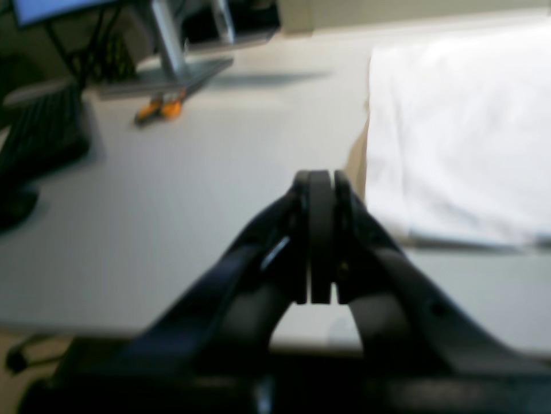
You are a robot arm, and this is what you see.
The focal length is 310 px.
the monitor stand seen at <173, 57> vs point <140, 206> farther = the monitor stand seen at <173, 57>
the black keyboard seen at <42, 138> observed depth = 504 mm
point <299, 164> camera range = 347 mm
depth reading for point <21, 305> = 270 mm
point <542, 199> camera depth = 207 mm
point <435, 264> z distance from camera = 193 mm
